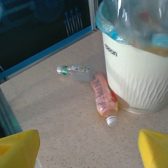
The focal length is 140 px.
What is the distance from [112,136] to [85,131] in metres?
0.09

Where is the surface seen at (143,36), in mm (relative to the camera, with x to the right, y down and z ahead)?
(99, -79, 225)

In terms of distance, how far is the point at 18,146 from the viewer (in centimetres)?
6.8

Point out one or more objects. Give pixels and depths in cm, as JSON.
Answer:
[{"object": "counter", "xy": [61, 122], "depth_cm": 47.1}, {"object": "pink bottle", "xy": [103, 94], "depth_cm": 44.5}]

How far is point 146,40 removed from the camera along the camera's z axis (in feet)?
0.73

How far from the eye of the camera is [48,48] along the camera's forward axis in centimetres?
82.2

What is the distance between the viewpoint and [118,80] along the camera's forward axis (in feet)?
1.24

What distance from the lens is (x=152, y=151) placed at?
0.07m

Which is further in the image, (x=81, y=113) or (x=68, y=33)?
(x=68, y=33)

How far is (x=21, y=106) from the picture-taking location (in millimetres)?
543

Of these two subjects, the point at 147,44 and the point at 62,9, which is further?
the point at 62,9

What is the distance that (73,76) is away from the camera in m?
0.58

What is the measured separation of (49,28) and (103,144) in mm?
658

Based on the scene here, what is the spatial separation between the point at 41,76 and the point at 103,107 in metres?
0.35

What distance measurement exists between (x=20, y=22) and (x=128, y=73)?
0.59 m

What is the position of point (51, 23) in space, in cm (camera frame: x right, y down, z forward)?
(-17.6, -33.4, 75.7)

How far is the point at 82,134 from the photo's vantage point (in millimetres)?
434

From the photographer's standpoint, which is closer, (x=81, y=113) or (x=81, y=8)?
(x=81, y=113)
